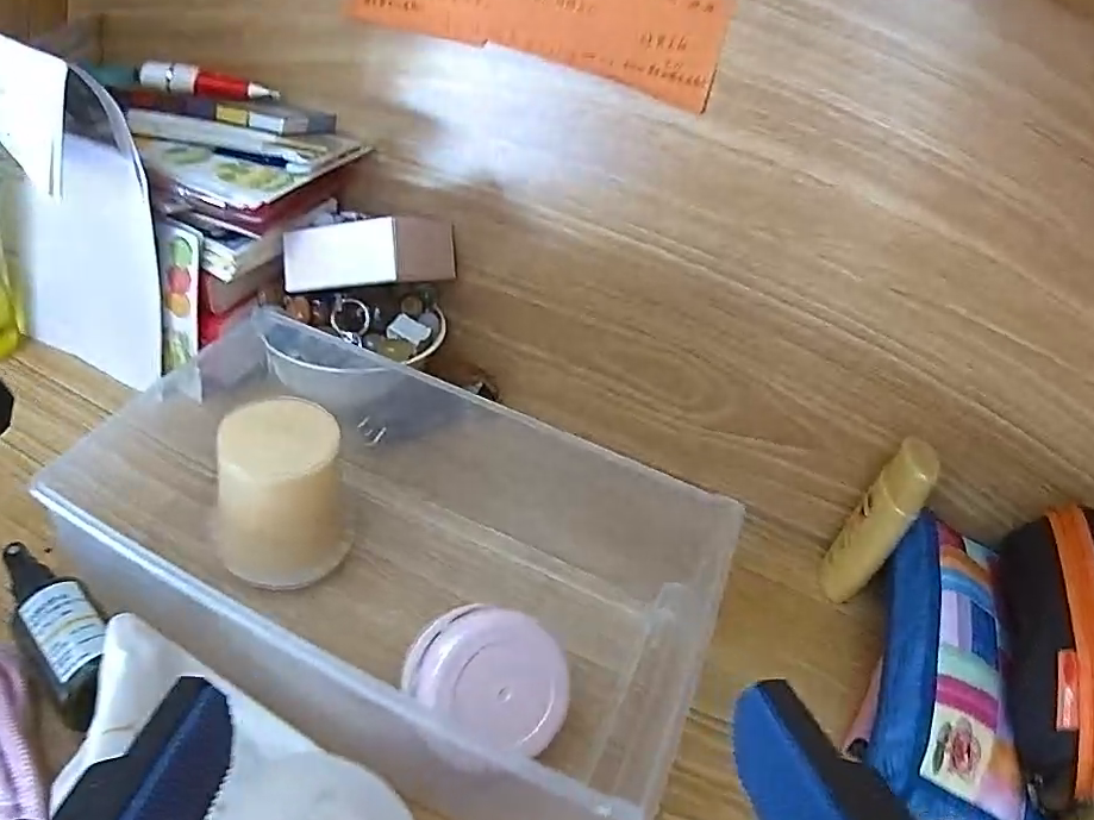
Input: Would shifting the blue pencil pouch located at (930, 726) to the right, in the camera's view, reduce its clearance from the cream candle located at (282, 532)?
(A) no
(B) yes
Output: (A) no
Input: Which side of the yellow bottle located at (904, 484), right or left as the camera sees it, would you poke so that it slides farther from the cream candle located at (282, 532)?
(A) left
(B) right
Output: (A) left
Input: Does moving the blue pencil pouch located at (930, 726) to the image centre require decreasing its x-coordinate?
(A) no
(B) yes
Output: (B) yes
